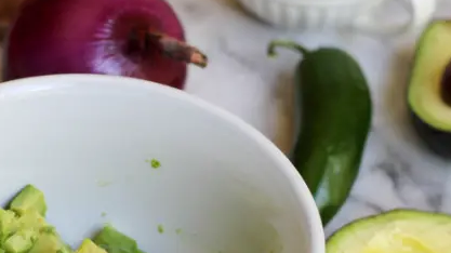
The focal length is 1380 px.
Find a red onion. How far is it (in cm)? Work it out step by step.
Pixel: (98, 32)
Endpoints: (10, 28), (207, 58)
Span in the image = √((207 − 10)² + (58 − 28)²) = 199 px
Actual span ≈ 9.3 cm
Depth = focal length × actual span / span in the image = 1380 × 9.3 / 199 = 64.5 cm
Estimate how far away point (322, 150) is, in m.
0.647
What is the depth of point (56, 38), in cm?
64.0
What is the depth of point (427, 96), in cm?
69.6
